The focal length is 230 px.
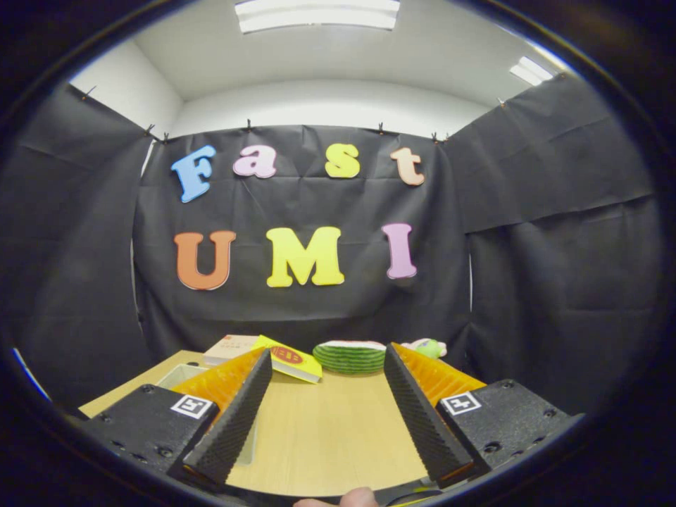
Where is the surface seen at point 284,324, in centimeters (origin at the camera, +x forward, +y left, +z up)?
(95.0, 23.4, -36.3)

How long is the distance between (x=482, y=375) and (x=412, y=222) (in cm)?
102.0

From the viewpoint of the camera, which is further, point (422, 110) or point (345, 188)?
point (422, 110)

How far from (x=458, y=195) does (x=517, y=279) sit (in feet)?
2.082

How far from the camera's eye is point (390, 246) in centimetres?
105.8

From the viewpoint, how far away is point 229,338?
2.686ft

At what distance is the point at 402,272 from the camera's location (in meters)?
1.051

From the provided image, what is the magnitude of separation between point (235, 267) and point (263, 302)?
0.725 ft

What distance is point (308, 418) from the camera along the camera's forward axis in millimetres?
430

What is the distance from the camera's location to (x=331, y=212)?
1051 millimetres

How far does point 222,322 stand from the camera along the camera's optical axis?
90.1cm

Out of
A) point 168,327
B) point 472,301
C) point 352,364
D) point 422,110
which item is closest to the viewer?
point 352,364

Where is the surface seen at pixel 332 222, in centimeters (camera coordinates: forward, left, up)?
(105.1, 2.7, 16.8)

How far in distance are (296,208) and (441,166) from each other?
88.8 centimetres

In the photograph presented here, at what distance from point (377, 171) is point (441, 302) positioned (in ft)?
2.752

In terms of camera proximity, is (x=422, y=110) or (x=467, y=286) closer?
(x=467, y=286)

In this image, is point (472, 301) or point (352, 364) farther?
point (472, 301)

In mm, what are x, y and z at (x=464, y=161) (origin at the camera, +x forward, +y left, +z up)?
(1025, -718, 589)

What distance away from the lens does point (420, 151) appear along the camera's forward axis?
114.4cm

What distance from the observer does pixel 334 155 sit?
1.081m

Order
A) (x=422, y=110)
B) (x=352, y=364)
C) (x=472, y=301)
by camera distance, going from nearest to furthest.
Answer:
(x=352, y=364)
(x=472, y=301)
(x=422, y=110)

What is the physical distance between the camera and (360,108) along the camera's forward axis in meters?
1.183

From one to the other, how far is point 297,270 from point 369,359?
1.762ft
